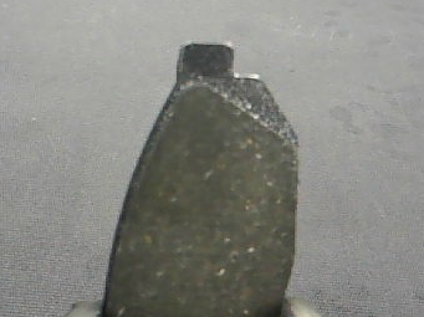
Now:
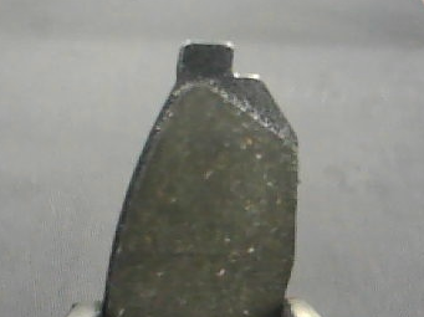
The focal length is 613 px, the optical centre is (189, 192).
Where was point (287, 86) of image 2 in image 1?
[293, 25]
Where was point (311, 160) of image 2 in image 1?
[316, 101]
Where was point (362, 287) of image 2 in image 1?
[365, 227]
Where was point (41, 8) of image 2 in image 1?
out of view
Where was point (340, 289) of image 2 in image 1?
[343, 228]
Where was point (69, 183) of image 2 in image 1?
[69, 122]
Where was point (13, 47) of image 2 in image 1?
out of view
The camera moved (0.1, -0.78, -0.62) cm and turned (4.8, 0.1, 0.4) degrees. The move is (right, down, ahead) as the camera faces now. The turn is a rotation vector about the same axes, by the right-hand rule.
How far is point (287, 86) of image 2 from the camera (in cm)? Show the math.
In image 1: (293, 25)
Lens distortion: small
With the camera's turn undone = (293, 25) rotated by (-4.8, -0.1, -0.4) degrees = (289, 78)
Shift in y = 78 - 86 = -8 px, too small to triangulate
Estimated depth ≈ 70.6 cm
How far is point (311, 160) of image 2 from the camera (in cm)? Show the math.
In image 1: (316, 101)
Lens distortion: small
With the camera's turn undone = (316, 101) rotated by (-4.8, -0.1, -0.4) degrees = (313, 152)
Shift in y = 152 - 160 = -8 px, too small to triangulate
Estimated depth ≈ 57.8 cm
